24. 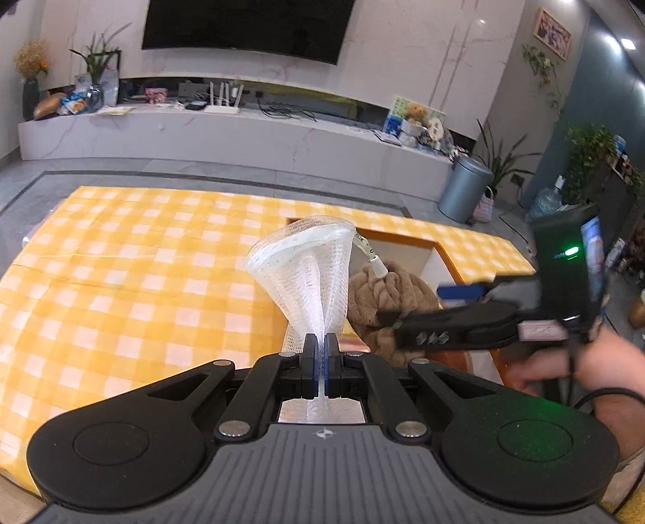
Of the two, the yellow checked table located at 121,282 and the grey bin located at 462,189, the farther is the grey bin.
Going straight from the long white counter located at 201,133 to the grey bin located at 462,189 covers 5.3 ft.
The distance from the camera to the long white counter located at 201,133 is 4.9 ft.
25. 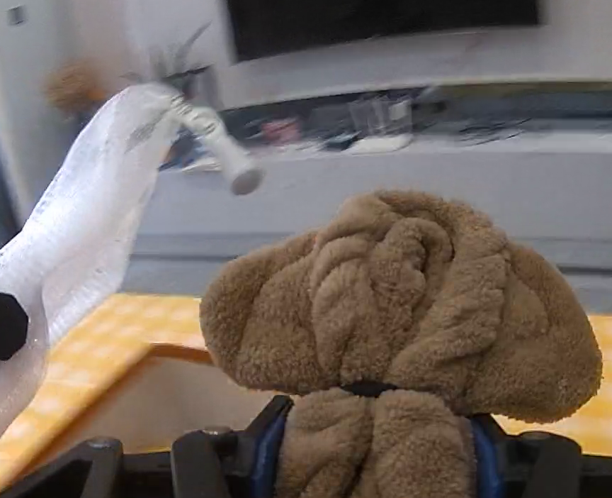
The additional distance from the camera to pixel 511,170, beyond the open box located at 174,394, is 3.7 ft.
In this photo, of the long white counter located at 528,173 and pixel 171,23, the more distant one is pixel 171,23.
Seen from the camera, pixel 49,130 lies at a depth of 8.2 ft.
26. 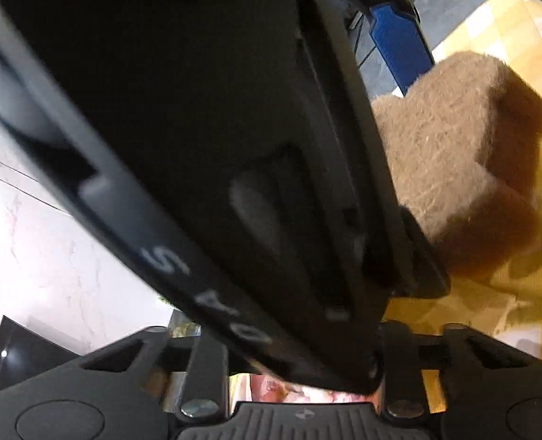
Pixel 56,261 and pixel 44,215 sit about 1.0 ft from each other.
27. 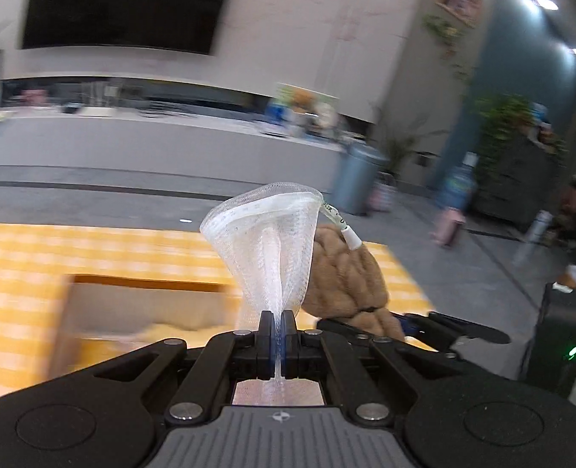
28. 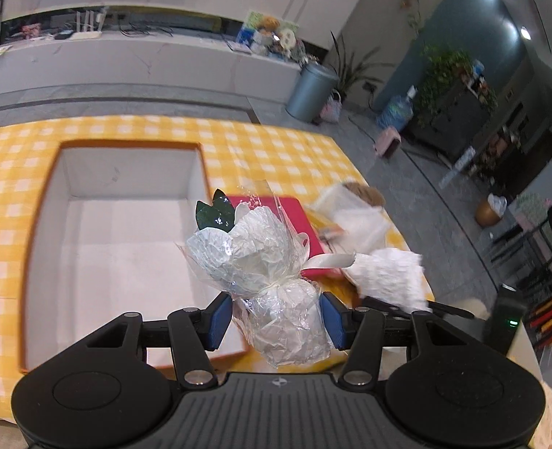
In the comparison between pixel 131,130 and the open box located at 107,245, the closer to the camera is the open box located at 107,245.
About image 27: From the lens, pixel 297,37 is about 5.4 ft away.
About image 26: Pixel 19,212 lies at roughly 5.7 ft from the camera.
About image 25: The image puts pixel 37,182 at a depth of 8.1 ft.
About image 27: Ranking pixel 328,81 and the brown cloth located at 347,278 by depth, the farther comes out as pixel 328,81.
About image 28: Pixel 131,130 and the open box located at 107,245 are 1.0 ft apart.
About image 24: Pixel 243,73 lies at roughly 4.9 ft from the camera.
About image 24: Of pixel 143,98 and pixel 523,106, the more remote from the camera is pixel 523,106.
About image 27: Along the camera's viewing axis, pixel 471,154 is 7.8 ft out.
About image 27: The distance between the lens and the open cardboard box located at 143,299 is 1.2 ft.
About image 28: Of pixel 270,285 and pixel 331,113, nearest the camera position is pixel 270,285.
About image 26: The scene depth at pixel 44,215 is 5.8 ft.
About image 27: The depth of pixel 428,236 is 6.4 ft.
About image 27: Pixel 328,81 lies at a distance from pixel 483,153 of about 5.3 ft.
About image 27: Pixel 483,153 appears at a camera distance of 7.9 ft.
